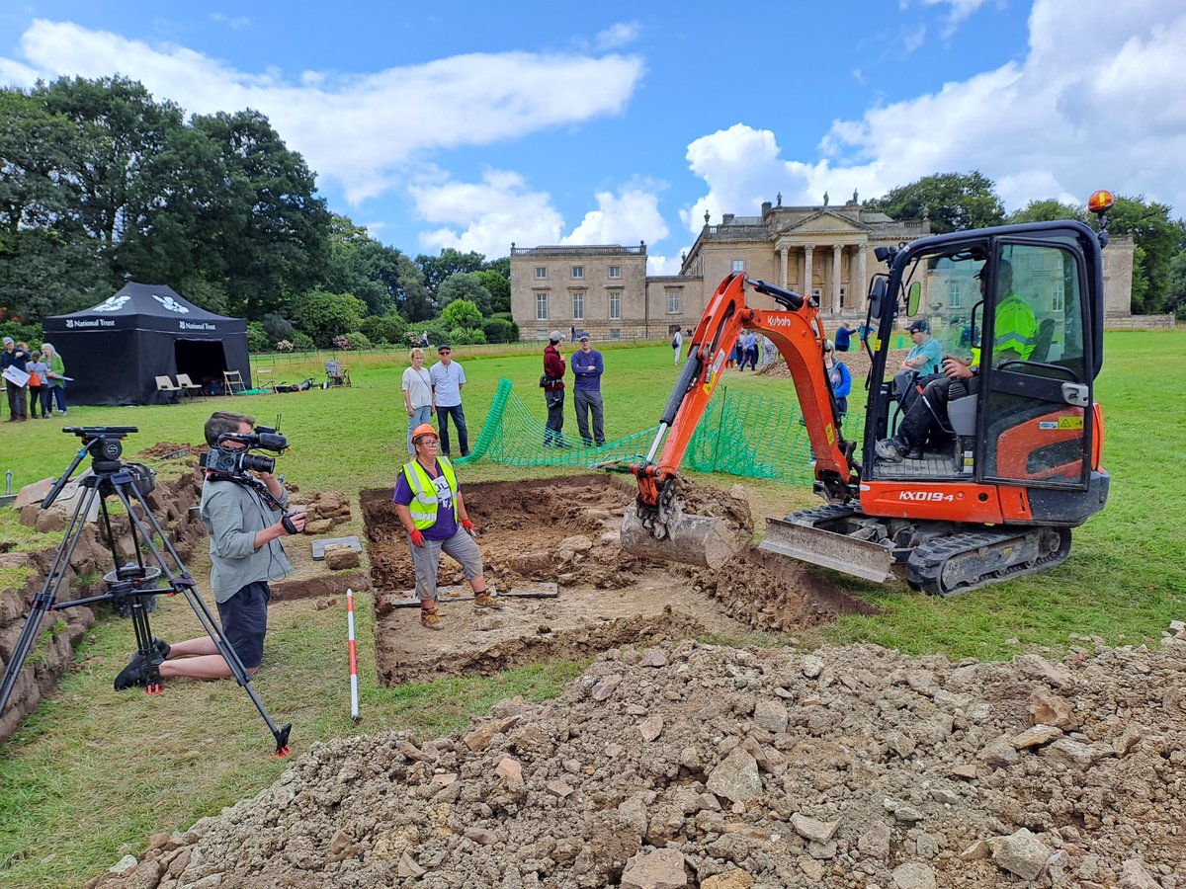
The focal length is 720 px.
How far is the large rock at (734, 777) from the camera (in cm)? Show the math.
Opposite edges: (734, 747), (734, 802)
True span ≈ 23.7 cm
Span in the image = 802 - 747 = 55 px
Depth = focal length · true span / span in the image = 720 · 23.7 / 55 = 310.3 cm
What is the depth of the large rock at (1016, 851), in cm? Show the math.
Opposite edges: (992, 838), (1043, 869)
True span ≈ 21.4 cm
Span in the image = √((1043 - 992)² + (869 - 838)²) = 60 px
Depth = focal length · true span / span in the image = 720 · 21.4 / 60 = 256.8 cm
